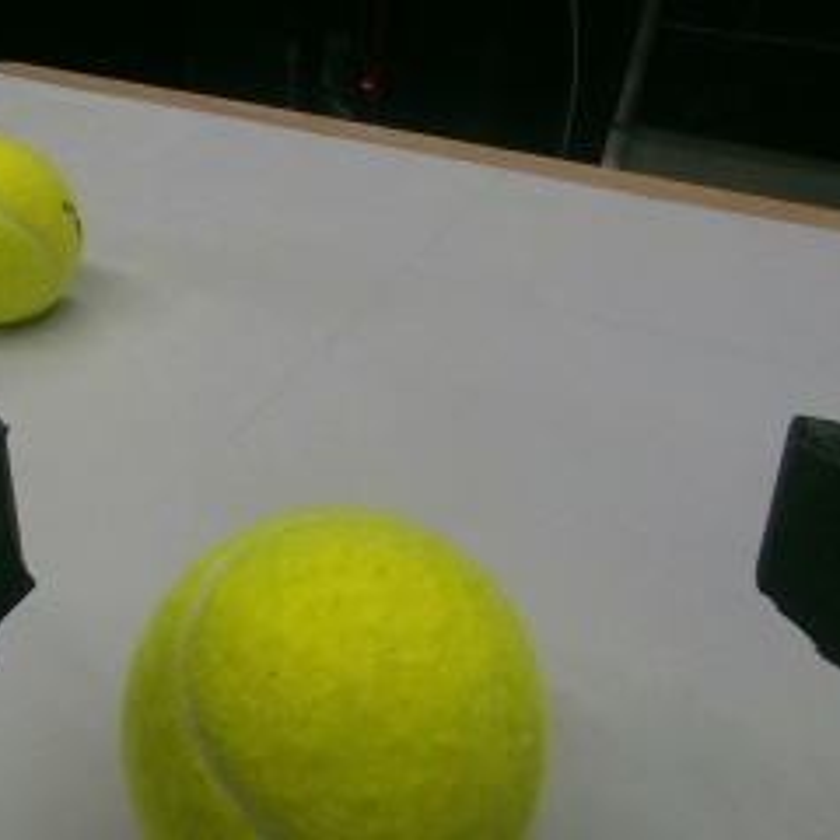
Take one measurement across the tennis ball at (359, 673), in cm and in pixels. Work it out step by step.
Physical span ≈ 5.8 cm
Edges: (131, 673), (537, 673)
Span in the image = 537 - 131 = 406 px
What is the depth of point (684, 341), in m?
0.29
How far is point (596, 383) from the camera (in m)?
0.26
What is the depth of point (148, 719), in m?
0.10
